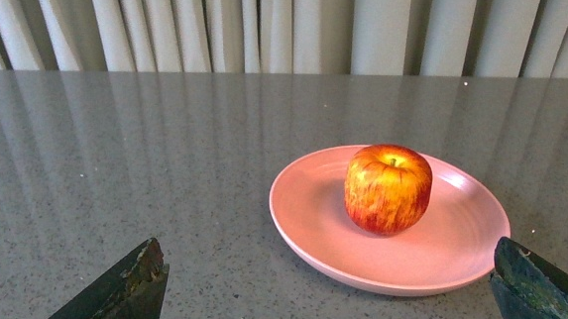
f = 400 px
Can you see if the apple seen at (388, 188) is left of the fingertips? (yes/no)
no
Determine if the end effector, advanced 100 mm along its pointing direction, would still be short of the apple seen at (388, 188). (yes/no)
yes
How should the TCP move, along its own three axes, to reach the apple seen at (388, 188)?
right by 66 mm, down by 94 mm and forward by 164 mm
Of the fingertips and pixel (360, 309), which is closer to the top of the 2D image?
the fingertips
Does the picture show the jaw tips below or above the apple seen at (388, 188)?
below
